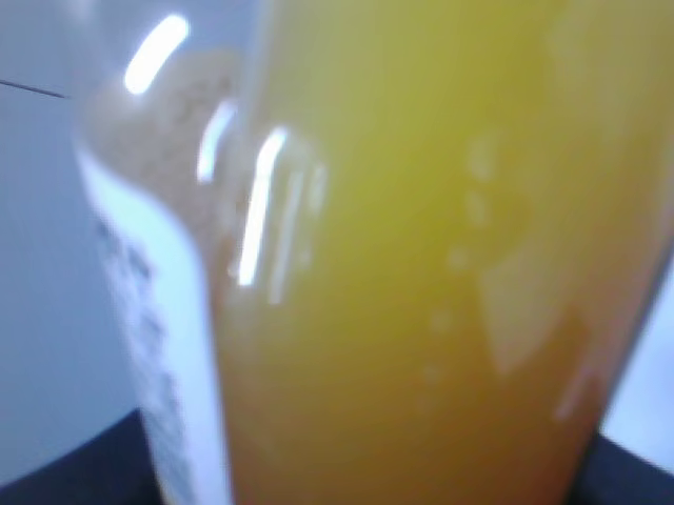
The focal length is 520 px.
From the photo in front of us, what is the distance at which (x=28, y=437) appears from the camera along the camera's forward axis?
335 millimetres

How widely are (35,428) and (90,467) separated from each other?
1.081 feet

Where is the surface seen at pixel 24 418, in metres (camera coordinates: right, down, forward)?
(-0.205, 0.118, 0.340)

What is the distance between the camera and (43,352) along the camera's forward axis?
0.355 meters

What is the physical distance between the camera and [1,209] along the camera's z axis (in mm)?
346

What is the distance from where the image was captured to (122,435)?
0.078 metres

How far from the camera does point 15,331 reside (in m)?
0.353

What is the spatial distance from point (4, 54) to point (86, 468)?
1.118 feet

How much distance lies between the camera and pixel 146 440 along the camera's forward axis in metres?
0.076

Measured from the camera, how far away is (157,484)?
0.068 meters

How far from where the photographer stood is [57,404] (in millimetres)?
347

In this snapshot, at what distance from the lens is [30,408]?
343mm

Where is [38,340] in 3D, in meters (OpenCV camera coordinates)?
(-0.206, 0.070, 0.356)

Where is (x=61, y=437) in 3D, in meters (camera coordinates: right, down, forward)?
(-0.180, 0.129, 0.338)
